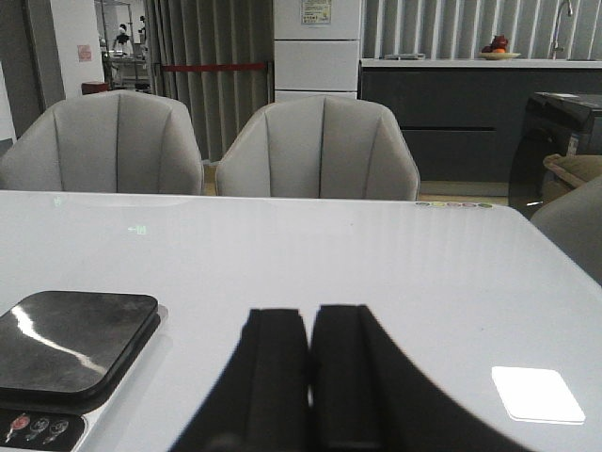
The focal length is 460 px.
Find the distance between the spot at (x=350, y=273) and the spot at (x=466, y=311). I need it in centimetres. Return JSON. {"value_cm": 14.8}
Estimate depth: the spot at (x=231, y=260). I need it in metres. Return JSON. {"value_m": 0.634}
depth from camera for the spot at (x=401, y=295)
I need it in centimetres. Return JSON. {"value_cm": 54.7}
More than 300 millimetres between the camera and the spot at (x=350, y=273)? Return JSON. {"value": true}
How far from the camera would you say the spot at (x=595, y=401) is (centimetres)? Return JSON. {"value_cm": 38.5}
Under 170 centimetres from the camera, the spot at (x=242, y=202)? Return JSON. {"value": true}
